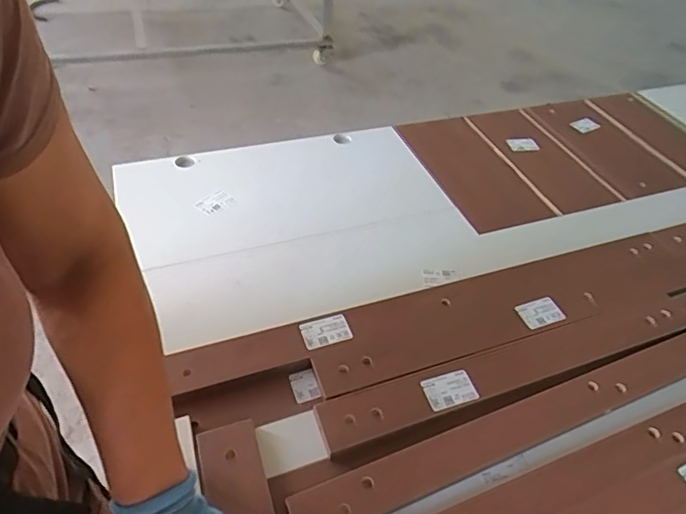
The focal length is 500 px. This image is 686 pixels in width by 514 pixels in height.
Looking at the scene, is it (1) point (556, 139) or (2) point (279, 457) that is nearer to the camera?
(2) point (279, 457)

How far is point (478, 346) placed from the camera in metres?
0.641

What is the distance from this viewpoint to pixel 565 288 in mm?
736

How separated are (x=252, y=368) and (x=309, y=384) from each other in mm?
73

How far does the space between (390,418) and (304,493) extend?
0.407ft

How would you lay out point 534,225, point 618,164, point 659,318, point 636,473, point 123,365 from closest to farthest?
point 123,365
point 636,473
point 659,318
point 534,225
point 618,164

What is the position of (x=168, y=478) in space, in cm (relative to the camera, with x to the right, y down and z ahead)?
(-13.6, 17.4, 40.2)

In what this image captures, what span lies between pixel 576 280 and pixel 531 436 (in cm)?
28.8

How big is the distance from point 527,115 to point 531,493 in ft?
2.937

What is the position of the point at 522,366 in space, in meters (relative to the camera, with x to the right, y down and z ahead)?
(0.227, 0.138, 0.624)

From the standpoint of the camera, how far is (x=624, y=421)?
58.5cm

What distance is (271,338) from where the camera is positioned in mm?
641

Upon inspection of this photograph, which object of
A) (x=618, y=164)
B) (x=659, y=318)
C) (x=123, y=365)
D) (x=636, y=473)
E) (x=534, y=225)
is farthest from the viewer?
(x=618, y=164)

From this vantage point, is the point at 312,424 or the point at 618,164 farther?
the point at 618,164

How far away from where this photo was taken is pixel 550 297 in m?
0.711

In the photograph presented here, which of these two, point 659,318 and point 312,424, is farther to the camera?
point 659,318

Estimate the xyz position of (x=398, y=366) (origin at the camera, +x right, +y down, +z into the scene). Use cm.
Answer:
(6.9, 13.4, 61.3)

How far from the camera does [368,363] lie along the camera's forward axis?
617mm

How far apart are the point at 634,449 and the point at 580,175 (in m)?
0.618

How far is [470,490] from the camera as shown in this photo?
1.717 feet

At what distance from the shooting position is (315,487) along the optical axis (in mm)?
515

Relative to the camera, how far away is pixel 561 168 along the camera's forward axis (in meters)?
1.006

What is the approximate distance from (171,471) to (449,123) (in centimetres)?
94.9
